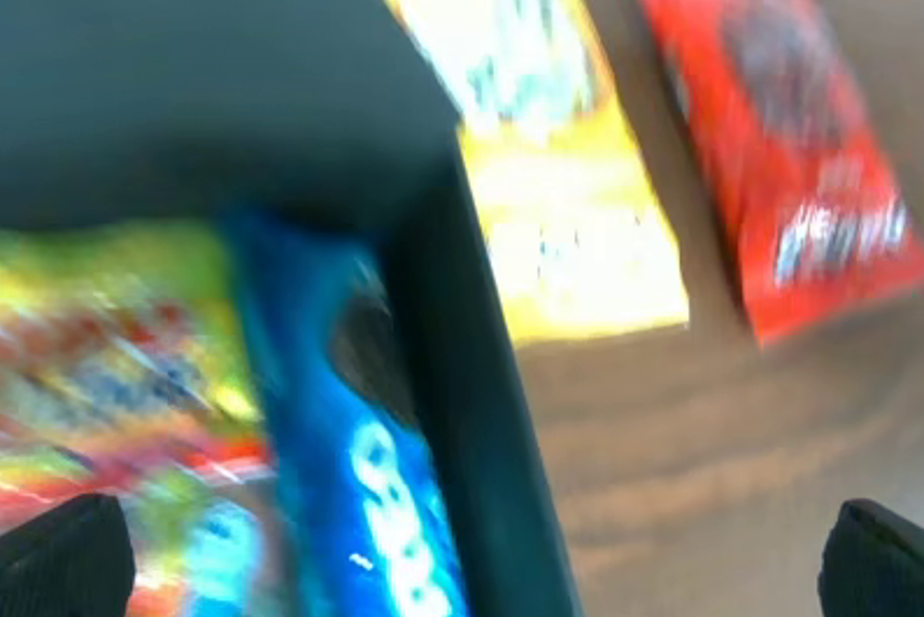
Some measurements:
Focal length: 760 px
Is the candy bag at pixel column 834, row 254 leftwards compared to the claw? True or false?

false

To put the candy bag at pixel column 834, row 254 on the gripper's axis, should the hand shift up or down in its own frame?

Move the gripper down.

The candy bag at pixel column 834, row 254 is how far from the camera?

Roughly 0.331 m from the viewpoint.

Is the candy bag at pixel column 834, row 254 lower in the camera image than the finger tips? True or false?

False.

